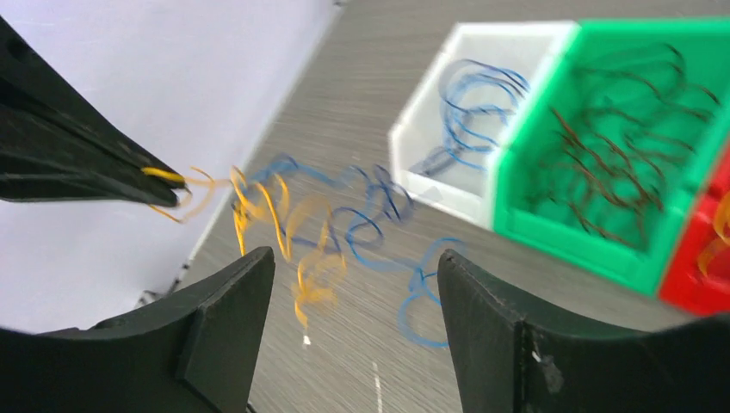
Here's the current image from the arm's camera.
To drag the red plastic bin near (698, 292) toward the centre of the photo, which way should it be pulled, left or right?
left
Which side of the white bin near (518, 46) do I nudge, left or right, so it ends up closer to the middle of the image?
right
